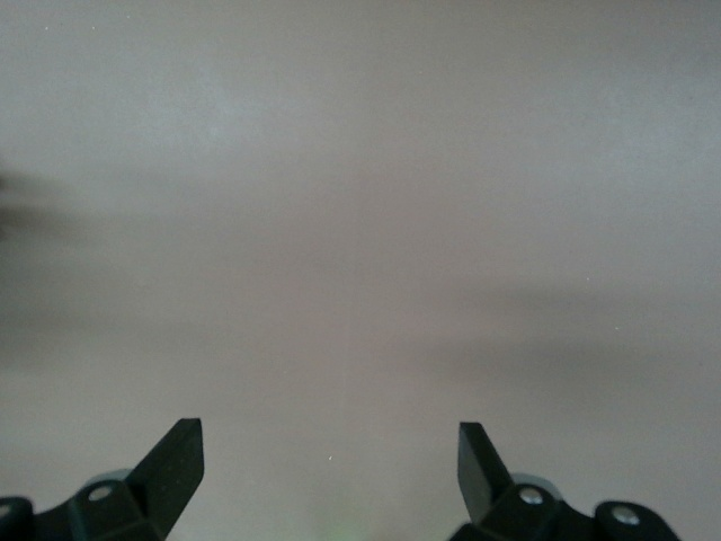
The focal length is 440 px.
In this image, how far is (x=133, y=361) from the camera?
595 millimetres

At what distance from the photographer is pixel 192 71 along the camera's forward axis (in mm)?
517

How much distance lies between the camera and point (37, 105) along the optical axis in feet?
1.737

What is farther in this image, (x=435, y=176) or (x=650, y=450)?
(x=650, y=450)

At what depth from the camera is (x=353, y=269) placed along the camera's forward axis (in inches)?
22.09

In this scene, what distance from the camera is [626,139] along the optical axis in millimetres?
520

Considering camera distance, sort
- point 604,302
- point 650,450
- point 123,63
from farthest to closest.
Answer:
point 650,450, point 604,302, point 123,63

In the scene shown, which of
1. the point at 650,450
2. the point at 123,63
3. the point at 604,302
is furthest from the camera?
the point at 650,450

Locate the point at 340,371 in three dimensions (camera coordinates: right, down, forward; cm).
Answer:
(-3.1, 13.4, 59.0)

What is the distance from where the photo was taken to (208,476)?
0.629 m

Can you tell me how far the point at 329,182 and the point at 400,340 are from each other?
22.6 centimetres

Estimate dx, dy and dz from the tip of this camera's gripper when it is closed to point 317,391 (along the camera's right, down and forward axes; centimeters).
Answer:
(-5.3, 10.4, 43.3)

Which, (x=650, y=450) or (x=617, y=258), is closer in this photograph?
(x=617, y=258)

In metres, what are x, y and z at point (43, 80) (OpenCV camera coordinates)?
(-0.388, -0.232, 0.524)

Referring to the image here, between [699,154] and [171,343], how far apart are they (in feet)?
2.328

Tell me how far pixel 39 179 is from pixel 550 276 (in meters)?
0.661

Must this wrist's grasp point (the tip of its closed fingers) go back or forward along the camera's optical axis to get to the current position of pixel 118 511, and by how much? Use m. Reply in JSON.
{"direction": "back", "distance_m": 0.063}

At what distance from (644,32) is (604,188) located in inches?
7.05

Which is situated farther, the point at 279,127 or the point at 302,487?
the point at 302,487

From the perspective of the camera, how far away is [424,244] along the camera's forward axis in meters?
0.552

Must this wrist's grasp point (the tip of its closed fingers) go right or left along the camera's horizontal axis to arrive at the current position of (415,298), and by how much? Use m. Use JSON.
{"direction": "right", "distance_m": 0.078}

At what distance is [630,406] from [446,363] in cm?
26.0

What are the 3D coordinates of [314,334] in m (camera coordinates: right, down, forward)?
(-0.064, 0.082, 0.580)

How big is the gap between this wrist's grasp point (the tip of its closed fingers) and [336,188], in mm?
411

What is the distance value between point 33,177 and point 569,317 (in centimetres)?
71.1

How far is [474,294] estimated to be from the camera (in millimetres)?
564

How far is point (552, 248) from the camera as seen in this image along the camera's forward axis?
54.9 centimetres
